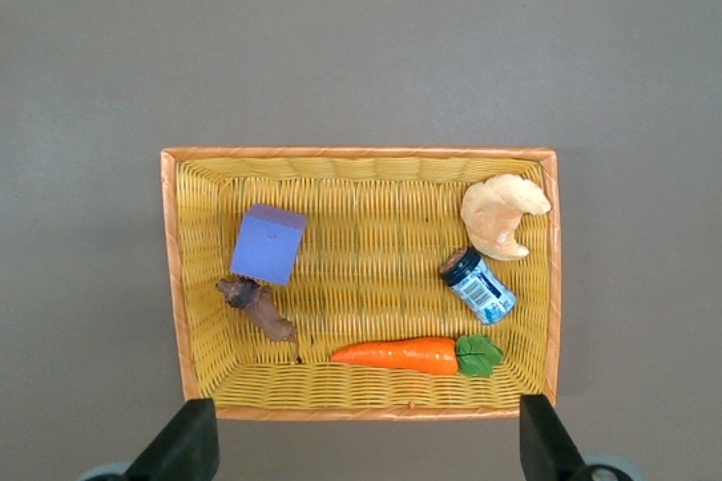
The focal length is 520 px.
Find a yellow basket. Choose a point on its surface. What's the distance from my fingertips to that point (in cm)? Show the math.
Where the fingertips would meet: pixel (370, 403), depth ≈ 16.4 cm
Yellow basket: pixel (382, 206), depth ≈ 57.5 cm
Forward = object depth − fingertip depth = 57.5 − 16.4 = 41.1 cm
Right of the fingertips ≈ -1.4 cm
Down from the fingertips ≈ -7.0 cm
Total distance = √(forward² + right² + down²) = √(41.1² + (-1.4)² + (-7.0)²) = 41.7 cm
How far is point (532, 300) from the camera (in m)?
0.56
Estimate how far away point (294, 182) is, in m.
0.57
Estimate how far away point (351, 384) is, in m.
0.57
